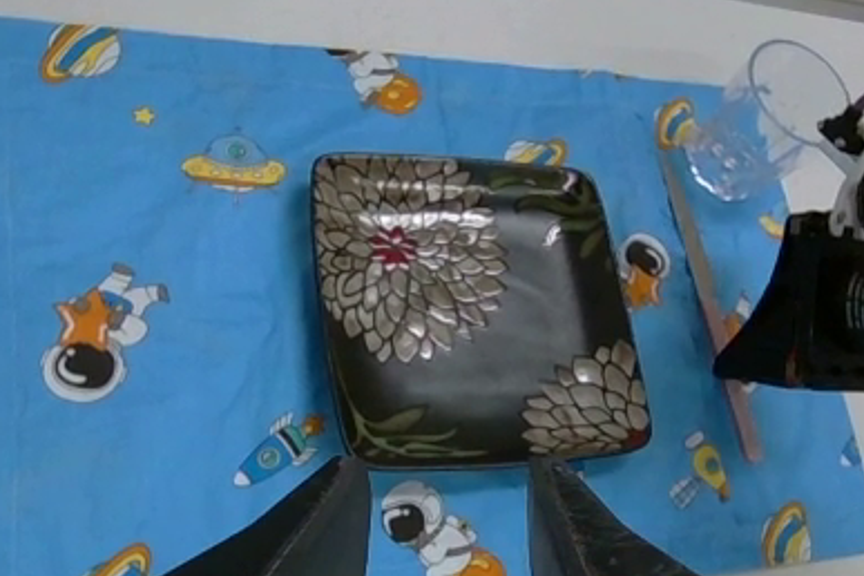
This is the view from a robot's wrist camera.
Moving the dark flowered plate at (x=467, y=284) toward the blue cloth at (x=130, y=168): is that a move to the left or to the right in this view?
left

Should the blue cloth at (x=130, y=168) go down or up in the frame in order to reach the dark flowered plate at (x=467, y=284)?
down

